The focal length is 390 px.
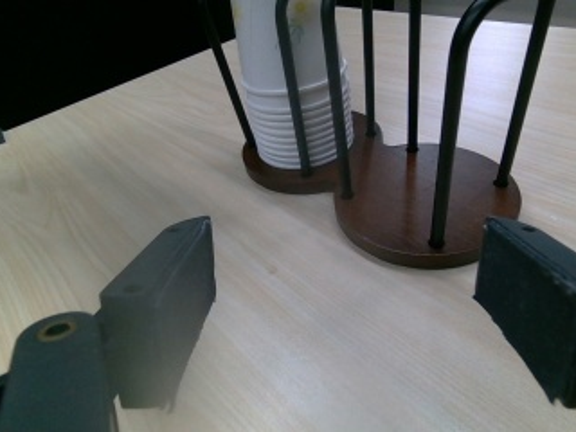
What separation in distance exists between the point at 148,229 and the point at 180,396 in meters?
0.127

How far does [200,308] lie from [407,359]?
0.108 metres

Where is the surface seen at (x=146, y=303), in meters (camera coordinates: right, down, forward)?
(-0.024, 0.015, 0.068)

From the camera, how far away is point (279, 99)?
0.787ft

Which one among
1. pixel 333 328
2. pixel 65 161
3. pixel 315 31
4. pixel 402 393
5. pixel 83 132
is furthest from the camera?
pixel 83 132

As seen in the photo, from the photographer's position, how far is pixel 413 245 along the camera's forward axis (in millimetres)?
199

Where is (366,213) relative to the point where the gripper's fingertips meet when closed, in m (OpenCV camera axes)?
(0.030, -0.008, 0.113)

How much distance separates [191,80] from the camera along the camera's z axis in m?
0.479

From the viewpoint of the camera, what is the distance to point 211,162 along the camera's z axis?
0.321 metres

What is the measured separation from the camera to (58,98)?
2.391 ft

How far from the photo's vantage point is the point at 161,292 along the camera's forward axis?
71 millimetres

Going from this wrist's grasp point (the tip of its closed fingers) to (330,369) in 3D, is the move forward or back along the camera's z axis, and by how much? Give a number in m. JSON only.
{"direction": "forward", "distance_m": 0.056}

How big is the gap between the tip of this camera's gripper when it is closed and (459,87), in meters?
0.074

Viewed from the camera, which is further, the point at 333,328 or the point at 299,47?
the point at 299,47

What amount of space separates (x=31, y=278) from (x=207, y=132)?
18.2 cm

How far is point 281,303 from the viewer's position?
0.200 m

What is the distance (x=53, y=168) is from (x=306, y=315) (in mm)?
294

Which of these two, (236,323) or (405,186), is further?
(405,186)

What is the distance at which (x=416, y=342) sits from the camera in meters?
0.169

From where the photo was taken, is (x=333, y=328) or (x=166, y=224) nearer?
(x=333, y=328)

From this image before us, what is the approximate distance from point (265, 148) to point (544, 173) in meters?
0.183

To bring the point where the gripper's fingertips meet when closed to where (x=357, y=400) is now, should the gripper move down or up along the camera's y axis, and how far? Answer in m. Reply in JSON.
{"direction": "down", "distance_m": 0.068}

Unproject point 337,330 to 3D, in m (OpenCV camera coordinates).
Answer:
(0.023, 0.054, 0.182)

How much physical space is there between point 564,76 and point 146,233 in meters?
0.369

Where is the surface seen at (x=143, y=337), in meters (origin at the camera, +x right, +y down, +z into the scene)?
(-0.025, 0.021, 0.069)

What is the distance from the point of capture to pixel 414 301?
186 millimetres

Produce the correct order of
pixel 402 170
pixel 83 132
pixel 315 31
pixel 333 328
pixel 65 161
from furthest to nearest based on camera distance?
pixel 83 132 → pixel 65 161 → pixel 402 170 → pixel 315 31 → pixel 333 328
